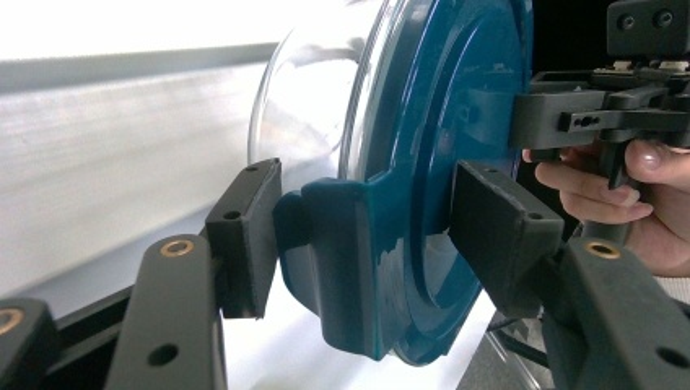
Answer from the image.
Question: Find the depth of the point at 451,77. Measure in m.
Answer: 0.098 m

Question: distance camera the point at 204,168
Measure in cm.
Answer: 31.8 cm

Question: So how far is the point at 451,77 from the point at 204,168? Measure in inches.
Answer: 10.7 in

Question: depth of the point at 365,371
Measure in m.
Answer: 0.336 m

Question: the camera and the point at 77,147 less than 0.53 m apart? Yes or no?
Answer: Yes

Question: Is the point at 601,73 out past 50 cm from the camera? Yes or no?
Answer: No

